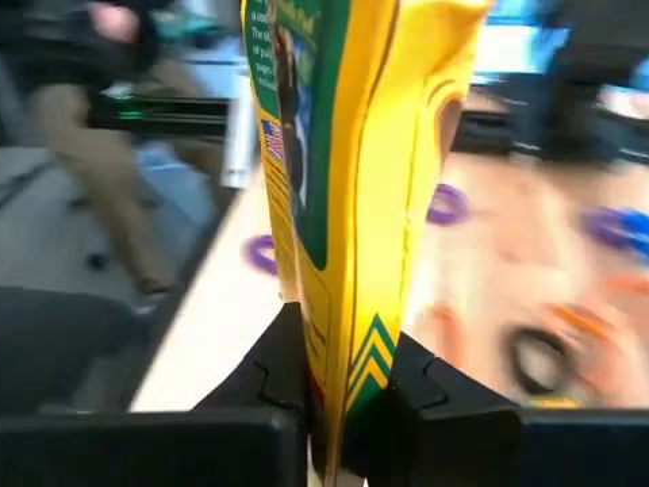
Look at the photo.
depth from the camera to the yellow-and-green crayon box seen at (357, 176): 5.4 centimetres.
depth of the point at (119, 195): 101.1 centimetres.
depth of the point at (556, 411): 3.8 centimetres.
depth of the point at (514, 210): 46.3 centimetres.
